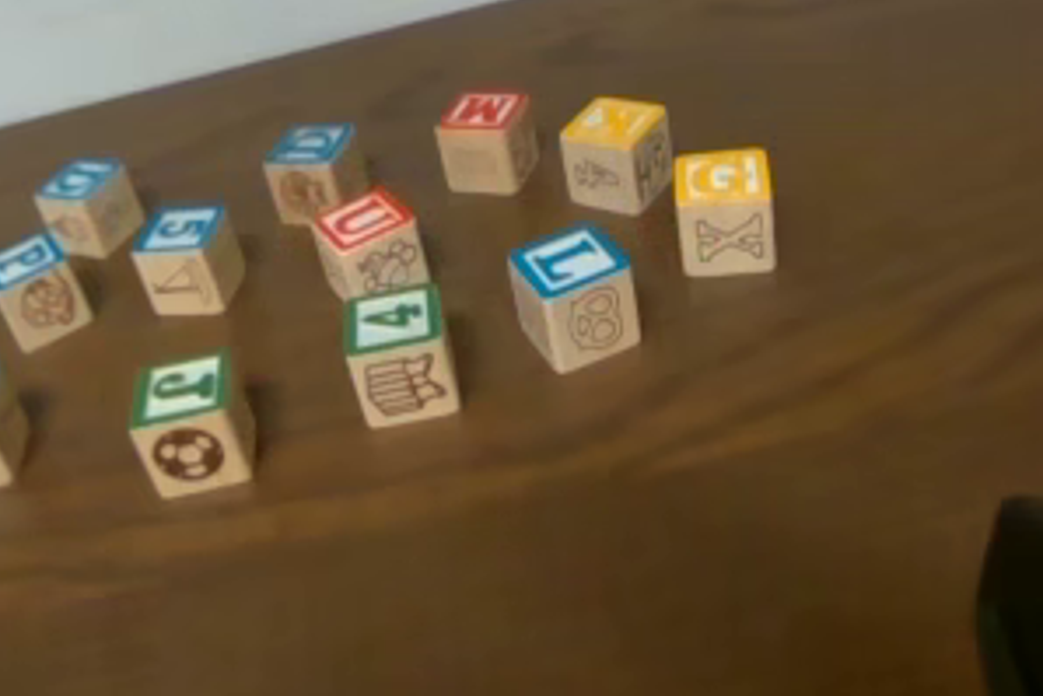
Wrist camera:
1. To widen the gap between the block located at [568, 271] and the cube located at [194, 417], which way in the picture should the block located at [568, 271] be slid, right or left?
right
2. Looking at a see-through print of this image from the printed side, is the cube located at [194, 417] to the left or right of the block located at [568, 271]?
left
